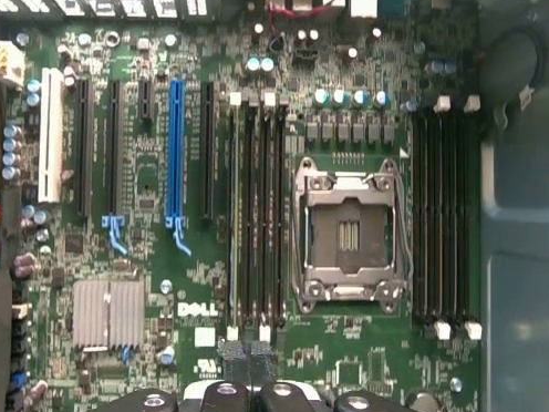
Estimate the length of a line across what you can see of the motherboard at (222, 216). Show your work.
Physical size ≈ 30.3 cm
Endpoints: (22, 220), (476, 212)
Size in pixels = √((476 - 22)² + (220 - 212)²) = 454 px
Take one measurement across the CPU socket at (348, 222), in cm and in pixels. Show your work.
Physical size ≈ 8.5 cm
Endpoints: (348, 172), (348, 300)
Size in pixels = 300 - 172 = 128 px
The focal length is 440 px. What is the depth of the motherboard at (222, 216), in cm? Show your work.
Distance = focal length · physical size / size in pixels = 440 · 30.3 / 454 = 29.4 cm
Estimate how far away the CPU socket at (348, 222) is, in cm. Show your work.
Distance = focal length · physical size / size in pixels = 440 · 8.5 / 128 = 29.2 cm
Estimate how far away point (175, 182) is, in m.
0.289
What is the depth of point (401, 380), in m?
0.292
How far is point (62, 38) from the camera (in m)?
0.296
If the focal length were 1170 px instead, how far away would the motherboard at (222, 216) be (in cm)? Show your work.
Distance = focal length · physical size / size in pixels = 1170 · 30.3 / 454 = 78.1 cm
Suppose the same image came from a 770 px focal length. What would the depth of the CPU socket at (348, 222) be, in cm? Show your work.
Distance = focal length · physical size / size in pixels = 770 · 8.5 / 128 = 51.1 cm
